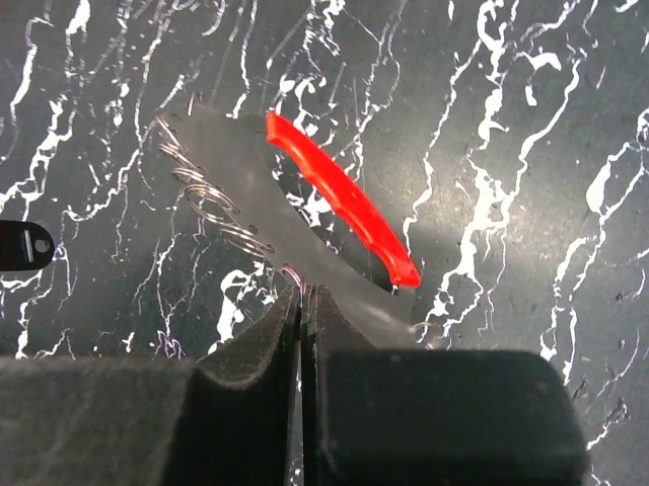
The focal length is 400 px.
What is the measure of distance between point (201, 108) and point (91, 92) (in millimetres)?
93

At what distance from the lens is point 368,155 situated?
0.247 metres

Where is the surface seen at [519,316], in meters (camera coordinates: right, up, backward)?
(0.112, -0.040, -0.229)

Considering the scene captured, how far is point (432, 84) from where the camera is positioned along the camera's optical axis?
9.30 inches

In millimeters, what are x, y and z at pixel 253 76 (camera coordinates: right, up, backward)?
(-48, 113, -263)

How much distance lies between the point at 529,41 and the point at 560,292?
143 millimetres

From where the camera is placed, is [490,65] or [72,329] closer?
[490,65]

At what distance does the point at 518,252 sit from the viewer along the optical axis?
0.228 m

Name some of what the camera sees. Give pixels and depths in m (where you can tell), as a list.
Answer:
- keyring (293, 274)
- keys (21, 245): 0.169 m

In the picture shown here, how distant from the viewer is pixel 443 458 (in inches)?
1.17

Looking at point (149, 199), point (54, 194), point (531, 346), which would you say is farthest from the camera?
point (54, 194)

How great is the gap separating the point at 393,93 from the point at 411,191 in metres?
0.061

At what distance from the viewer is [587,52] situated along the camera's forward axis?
216 mm

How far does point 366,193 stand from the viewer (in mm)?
248

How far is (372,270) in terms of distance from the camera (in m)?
0.248

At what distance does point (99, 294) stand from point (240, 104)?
176 millimetres

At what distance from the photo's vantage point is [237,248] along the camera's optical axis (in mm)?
269

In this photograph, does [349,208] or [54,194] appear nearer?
[349,208]
